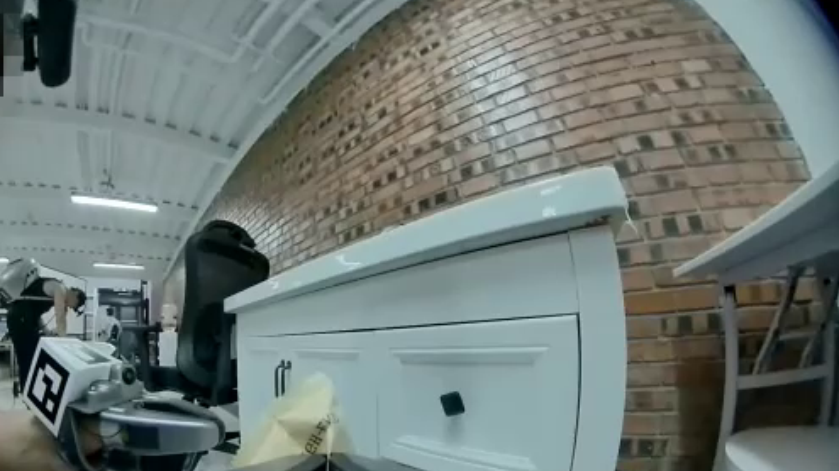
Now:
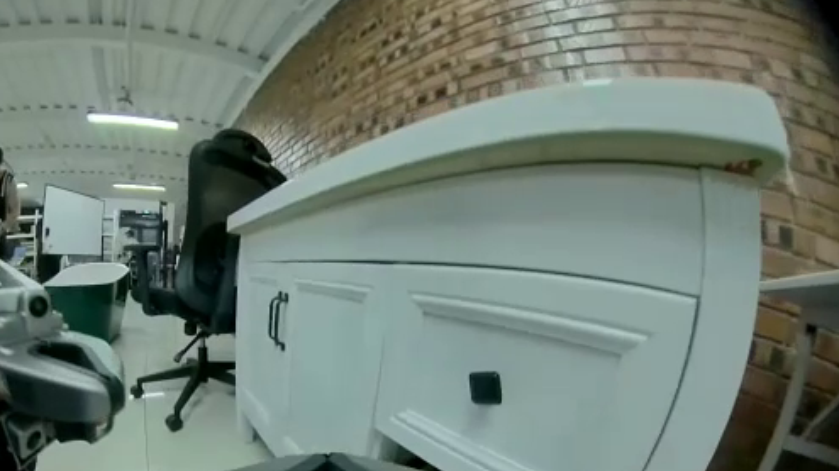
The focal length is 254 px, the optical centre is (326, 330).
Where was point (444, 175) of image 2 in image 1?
[401, 266]
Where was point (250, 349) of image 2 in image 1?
[255, 413]
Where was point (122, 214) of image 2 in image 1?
[101, 292]
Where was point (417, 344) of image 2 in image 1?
[400, 384]
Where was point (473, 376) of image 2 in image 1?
[442, 398]
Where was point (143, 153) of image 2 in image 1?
[122, 234]
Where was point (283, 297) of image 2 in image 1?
[286, 364]
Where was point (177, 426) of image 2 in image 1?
out of view
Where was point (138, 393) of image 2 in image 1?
hidden
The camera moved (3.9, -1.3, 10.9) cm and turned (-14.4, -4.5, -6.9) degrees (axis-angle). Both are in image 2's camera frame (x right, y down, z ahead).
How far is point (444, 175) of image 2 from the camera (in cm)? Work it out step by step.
Match in image 1: (401, 266)
Lens distortion: too large to triangulate
Estimated depth ≈ 22.7 cm
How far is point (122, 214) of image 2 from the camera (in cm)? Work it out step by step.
Match in image 1: (101, 292)
Lens distortion: too large to triangulate
Estimated depth ≈ 371.2 cm
